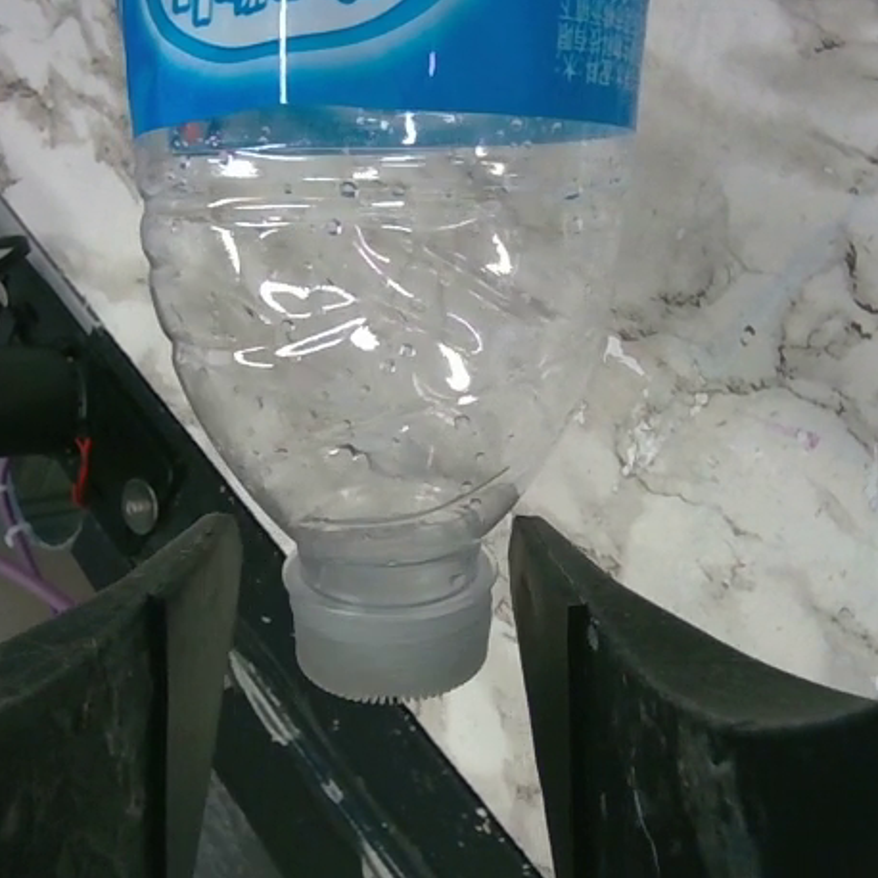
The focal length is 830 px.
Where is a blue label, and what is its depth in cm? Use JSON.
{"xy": [393, 37], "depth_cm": 8.5}
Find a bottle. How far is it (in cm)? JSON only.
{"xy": [382, 104], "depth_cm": 8.7}
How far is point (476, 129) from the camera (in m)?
0.089
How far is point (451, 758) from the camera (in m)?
0.345
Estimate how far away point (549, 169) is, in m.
0.094
